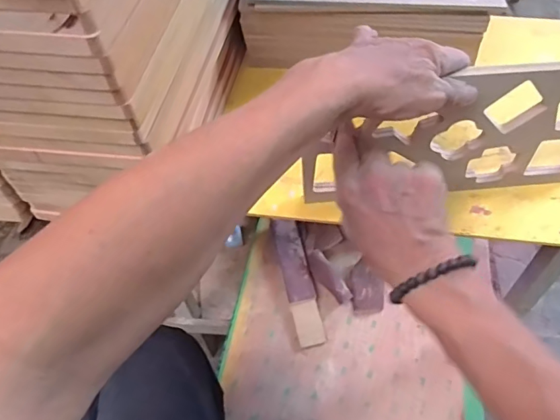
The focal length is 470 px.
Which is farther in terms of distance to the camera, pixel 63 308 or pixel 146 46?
pixel 146 46

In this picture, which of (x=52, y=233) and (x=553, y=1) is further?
(x=553, y=1)

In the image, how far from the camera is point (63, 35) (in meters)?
0.291

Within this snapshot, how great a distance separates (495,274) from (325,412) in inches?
21.45

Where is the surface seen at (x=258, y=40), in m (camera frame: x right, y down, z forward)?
(-0.027, -0.219, 0.592)

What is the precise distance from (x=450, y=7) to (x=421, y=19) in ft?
0.119

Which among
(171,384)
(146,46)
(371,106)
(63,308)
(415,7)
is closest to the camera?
(63,308)

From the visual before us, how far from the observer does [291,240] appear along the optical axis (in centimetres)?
86.5

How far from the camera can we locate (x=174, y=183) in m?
0.243

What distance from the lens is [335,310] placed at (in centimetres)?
80.6

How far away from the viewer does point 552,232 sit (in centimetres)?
45.9

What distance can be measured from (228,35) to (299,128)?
32.6cm

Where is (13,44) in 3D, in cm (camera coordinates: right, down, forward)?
(-16.6, -10.6, 30.6)

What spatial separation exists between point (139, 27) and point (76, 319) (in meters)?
0.217

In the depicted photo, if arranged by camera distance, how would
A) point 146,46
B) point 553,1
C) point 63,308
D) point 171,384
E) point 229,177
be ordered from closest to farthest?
1. point 63,308
2. point 229,177
3. point 146,46
4. point 171,384
5. point 553,1

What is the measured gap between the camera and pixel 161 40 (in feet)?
1.250

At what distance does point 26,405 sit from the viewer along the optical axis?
206 millimetres

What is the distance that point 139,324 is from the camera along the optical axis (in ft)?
0.813

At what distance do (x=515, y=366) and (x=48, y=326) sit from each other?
26.6cm

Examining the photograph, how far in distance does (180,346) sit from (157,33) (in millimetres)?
304

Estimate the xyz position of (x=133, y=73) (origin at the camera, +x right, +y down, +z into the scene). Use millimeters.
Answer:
(-103, -98, 340)

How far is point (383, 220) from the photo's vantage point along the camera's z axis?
0.356m

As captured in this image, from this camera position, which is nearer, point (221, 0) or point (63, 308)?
point (63, 308)
